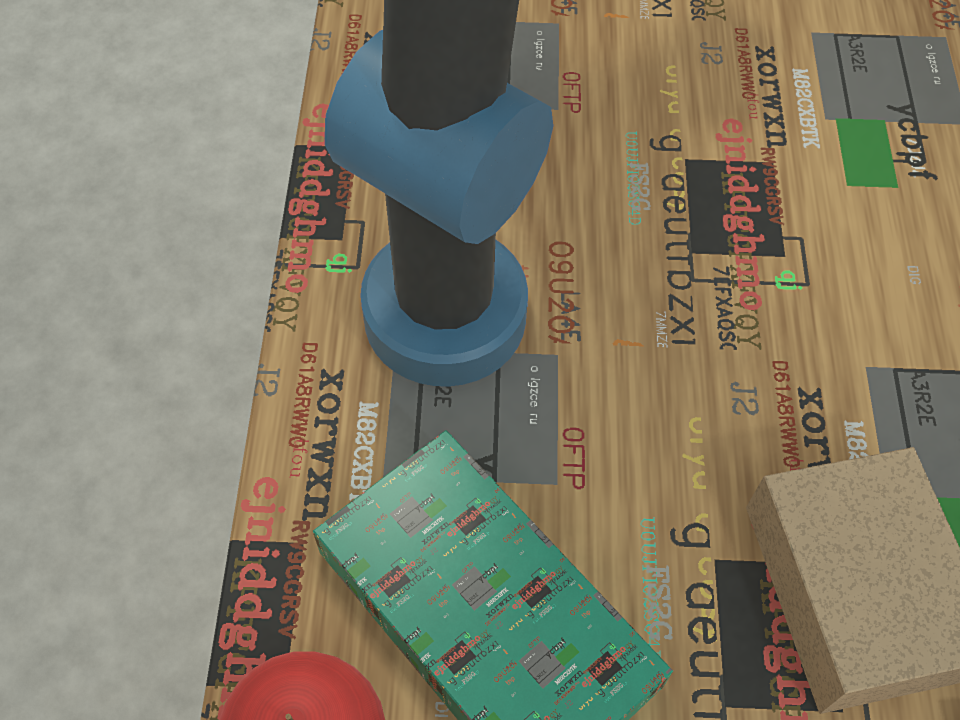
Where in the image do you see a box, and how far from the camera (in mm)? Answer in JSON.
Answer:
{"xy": [485, 597], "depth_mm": 563}

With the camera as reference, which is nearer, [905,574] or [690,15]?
[905,574]

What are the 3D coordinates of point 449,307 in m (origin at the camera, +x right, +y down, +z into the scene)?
(-0.018, -0.030, 0.627)

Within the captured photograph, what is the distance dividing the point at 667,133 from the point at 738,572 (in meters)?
0.33

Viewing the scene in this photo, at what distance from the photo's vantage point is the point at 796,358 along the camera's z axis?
68.0 cm

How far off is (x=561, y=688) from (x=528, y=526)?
0.09m

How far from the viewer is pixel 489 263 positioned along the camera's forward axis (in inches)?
24.27

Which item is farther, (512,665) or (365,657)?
(365,657)

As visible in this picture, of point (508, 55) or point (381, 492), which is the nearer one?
point (508, 55)

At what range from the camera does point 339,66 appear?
803 mm

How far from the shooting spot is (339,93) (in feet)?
1.71

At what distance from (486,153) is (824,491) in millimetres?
261

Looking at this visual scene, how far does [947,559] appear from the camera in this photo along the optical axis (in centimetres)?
56.6

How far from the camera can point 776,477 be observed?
1.931 ft

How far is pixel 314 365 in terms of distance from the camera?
674 millimetres

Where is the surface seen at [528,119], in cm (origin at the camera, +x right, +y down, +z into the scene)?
(2.3, -11.4, 51.6)

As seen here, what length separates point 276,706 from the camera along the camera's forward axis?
1.629 feet

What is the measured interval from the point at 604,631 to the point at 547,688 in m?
0.04
